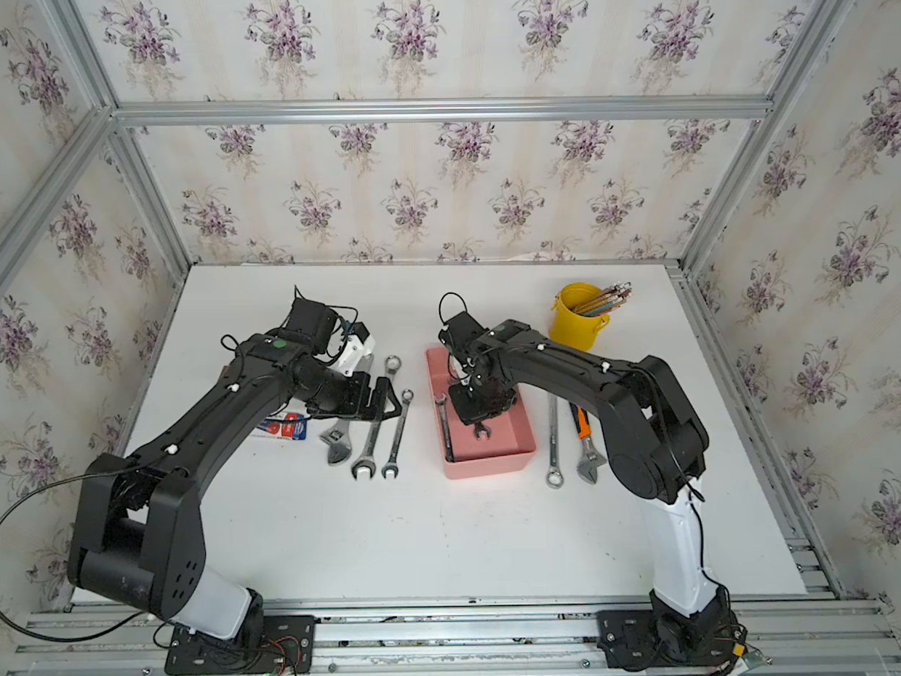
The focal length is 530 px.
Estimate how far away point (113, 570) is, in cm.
44.0
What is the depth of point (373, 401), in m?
0.753
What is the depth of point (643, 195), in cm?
115.1
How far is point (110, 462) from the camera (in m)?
0.450
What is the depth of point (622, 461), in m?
0.567
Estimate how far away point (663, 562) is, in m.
0.630
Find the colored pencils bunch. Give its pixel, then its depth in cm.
(608, 300), 96.3 cm
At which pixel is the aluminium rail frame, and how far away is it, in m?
(378, 662), 0.734 m
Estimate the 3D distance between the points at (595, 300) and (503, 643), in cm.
58.4
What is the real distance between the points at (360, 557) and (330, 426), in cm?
24.5
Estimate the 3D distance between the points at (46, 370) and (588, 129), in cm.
103.5
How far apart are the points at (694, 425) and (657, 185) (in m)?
0.715
